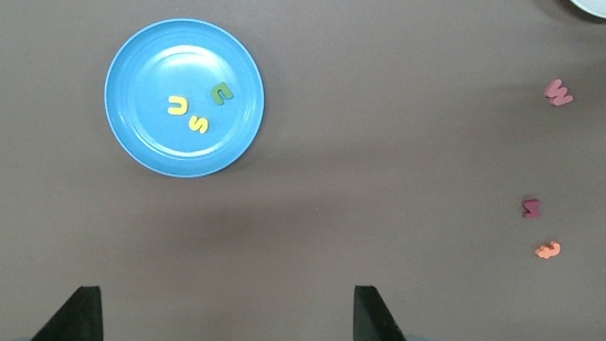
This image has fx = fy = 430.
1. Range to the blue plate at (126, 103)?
about 21.4 inches
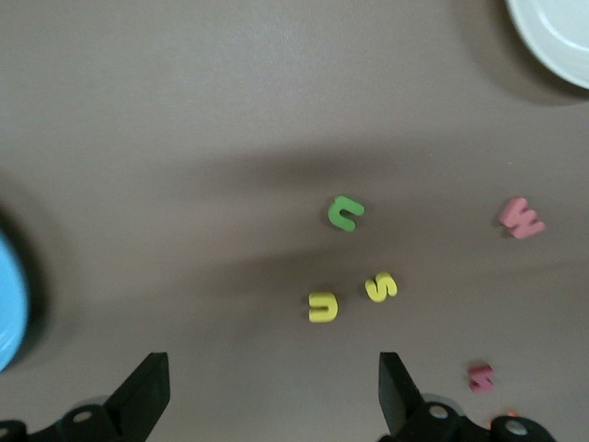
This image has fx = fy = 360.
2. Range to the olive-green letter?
about 11.2 inches
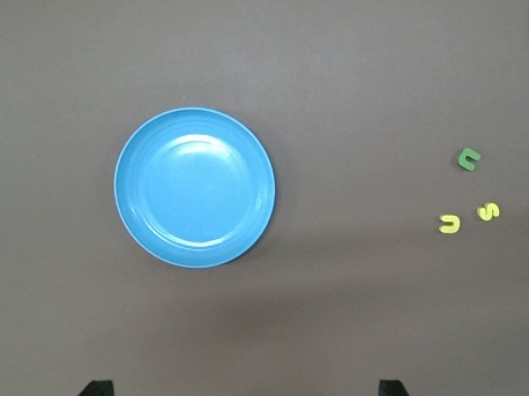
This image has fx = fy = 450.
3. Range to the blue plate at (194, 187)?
about 22.3 inches
